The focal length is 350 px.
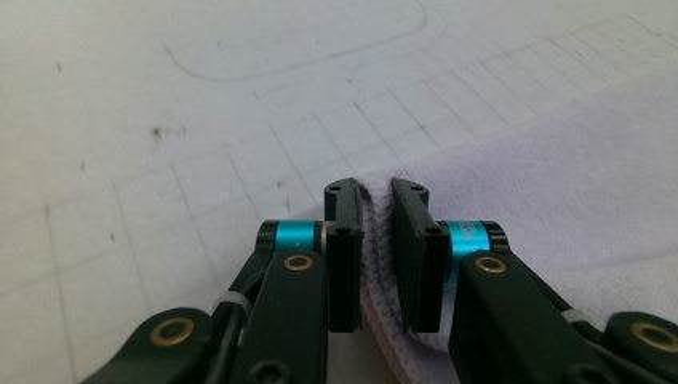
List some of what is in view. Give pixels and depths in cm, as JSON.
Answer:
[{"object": "mat", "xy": [240, 48], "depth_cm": 16.5}]

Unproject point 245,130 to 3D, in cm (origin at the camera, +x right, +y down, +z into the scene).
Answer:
(-3.7, -2.5, 13.8)

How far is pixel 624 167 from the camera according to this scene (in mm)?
151

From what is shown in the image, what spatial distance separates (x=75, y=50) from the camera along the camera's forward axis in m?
0.15

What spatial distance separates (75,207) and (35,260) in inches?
0.74

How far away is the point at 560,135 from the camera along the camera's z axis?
161 mm

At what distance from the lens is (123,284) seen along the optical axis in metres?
0.10

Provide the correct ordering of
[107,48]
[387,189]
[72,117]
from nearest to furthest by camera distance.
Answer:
[387,189], [72,117], [107,48]

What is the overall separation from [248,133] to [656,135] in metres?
0.19

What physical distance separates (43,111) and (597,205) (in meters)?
0.21

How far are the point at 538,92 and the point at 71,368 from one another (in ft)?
0.70

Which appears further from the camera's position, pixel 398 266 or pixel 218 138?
pixel 218 138

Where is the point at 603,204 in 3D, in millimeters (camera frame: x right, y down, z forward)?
(103, 5, 134)

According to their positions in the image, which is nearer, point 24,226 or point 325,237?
point 325,237

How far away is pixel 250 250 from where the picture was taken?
0.367 feet

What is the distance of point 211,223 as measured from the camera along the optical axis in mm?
115

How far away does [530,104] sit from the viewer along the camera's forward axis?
16.9cm

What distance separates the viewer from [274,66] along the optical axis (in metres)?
0.16
